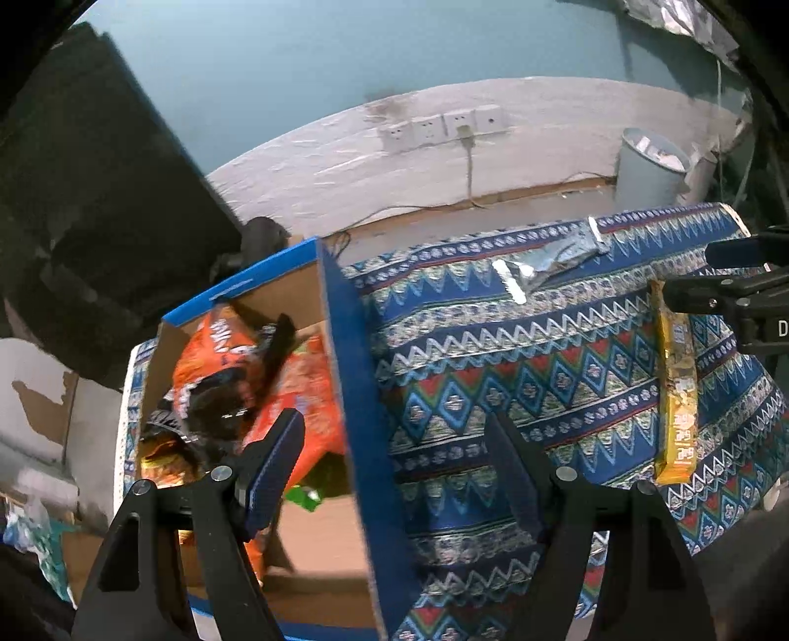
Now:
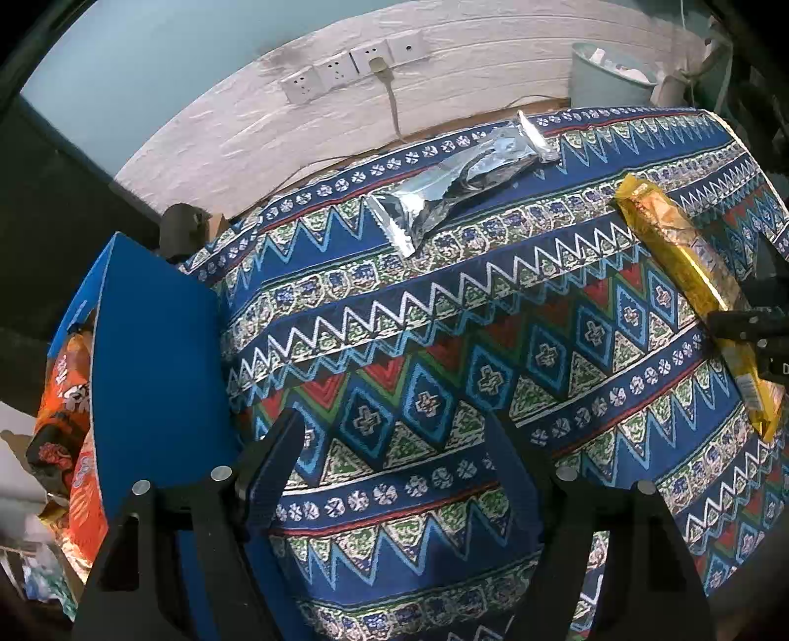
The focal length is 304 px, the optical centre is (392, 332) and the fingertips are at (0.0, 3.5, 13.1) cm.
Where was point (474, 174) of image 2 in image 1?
[564, 258]
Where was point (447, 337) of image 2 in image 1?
[540, 354]
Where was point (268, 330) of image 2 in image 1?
[430, 335]
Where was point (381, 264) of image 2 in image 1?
[502, 305]
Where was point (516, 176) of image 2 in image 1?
[583, 261]
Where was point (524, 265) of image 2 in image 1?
[583, 318]
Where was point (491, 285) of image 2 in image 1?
[566, 328]
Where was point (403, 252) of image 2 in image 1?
[516, 300]
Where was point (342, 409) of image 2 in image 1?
[481, 390]
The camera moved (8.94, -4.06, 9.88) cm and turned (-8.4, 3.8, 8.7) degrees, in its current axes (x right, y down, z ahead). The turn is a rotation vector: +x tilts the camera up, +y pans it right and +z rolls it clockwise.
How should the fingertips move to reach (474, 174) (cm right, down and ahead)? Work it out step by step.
Same point in image 1: (564, 258)
Lens distortion: too large to triangulate
Depth by eye ≈ 16.6 cm
Right of the camera ≈ 5.1 cm
Down from the camera ≈ -9.9 cm
Offset = (right, down, depth) - fingertips = (5.1, -9.9, 16.6) - (0.0, 3.5, 13.1) = (5.1, -13.4, 3.5) cm
Between the fingers? no
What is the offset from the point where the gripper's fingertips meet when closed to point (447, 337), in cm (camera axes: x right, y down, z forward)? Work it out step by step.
Same point in image 1: (540, 354)
Lens distortion: too large to triangulate
Depth by eye ≈ 16.8 cm
Right of the camera = (x - centre x) × depth / focal length = (447 - 392) × 16.8 / 304 = 3.0 cm
Down from the camera = (y - centre y) × depth / focal length = (337 - 332) × 16.8 / 304 = 0.3 cm
Offset = (right, down, depth) - fingertips = (3.0, 0.3, 16.8) - (0.0, 3.5, 13.1) = (3.0, -3.2, 3.7) cm
Between the fingers? no
